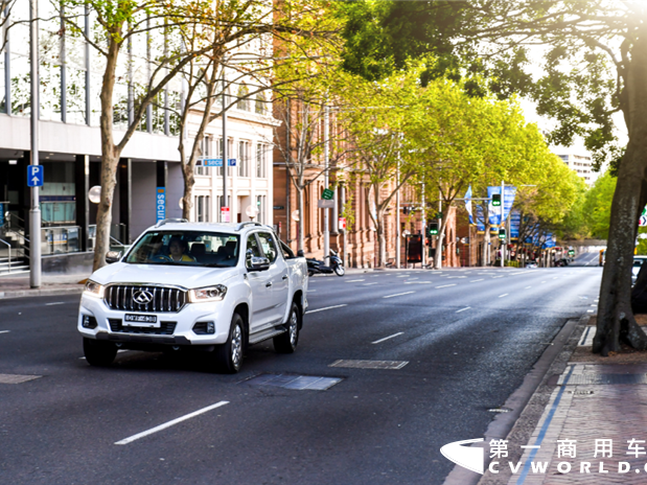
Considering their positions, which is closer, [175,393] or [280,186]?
[175,393]

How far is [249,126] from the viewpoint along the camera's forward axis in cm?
5393

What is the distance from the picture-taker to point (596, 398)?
9693 mm

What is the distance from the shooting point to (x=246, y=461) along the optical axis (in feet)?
23.5

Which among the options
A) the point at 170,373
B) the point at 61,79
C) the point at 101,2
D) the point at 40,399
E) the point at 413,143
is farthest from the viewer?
the point at 413,143

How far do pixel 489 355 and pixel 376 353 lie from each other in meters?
1.82

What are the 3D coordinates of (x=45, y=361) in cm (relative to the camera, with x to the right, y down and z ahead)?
(-371, 158, 1207)

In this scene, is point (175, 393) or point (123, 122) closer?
point (175, 393)

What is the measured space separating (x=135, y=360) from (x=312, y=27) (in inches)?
697

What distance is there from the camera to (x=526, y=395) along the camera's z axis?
10.7 metres

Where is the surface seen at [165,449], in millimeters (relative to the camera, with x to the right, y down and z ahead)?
(-1289, 1694, 7392)

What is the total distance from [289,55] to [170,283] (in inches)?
1005

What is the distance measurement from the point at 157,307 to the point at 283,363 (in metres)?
2.44

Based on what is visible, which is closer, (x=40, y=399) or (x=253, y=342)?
(x=40, y=399)

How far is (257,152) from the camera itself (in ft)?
181

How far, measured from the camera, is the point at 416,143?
5948cm

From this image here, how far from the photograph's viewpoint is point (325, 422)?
8750 mm

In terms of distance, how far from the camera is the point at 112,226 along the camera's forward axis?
1666 inches

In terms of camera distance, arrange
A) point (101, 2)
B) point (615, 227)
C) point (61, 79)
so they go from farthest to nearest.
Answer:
point (61, 79)
point (101, 2)
point (615, 227)

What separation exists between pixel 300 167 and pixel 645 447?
4312 cm

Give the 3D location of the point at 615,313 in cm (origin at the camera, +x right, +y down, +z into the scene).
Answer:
(446, 108, 1385)

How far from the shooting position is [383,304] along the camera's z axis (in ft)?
78.7

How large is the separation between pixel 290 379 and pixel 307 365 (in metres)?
1.33
